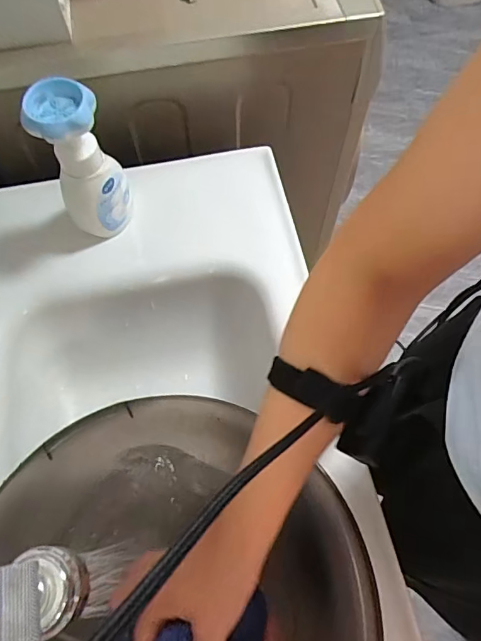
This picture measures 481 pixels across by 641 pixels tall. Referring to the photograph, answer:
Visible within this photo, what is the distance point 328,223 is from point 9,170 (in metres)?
0.55

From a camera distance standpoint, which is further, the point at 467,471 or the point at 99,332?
the point at 99,332

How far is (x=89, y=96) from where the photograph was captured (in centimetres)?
46.0

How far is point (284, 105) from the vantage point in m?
0.70

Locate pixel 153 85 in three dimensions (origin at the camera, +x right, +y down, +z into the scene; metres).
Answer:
(-0.116, -0.314, 0.627)

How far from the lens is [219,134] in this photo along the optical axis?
0.74m

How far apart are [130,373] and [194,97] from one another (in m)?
0.40

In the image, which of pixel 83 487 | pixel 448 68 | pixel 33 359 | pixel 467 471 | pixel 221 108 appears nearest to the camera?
pixel 467 471

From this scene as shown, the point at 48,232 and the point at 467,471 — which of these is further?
the point at 48,232

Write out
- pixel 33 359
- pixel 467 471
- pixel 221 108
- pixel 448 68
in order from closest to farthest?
pixel 467 471 < pixel 33 359 < pixel 221 108 < pixel 448 68

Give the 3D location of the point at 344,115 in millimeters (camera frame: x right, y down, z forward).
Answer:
(162, -321, 735)

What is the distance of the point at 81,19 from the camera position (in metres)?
0.65

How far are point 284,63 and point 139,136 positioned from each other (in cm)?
23.3

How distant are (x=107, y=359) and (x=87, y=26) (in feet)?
1.54

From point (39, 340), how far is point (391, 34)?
1.84m

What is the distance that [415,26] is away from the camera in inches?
72.59

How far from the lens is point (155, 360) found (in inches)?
25.72

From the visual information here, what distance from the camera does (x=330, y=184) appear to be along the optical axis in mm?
840

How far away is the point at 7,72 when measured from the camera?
0.58m

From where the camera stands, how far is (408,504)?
19.53 inches

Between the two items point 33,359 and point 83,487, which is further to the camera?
point 33,359

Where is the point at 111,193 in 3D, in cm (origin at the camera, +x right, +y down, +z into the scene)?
(-15.4, -15.1, 55.8)

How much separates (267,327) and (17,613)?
459 mm
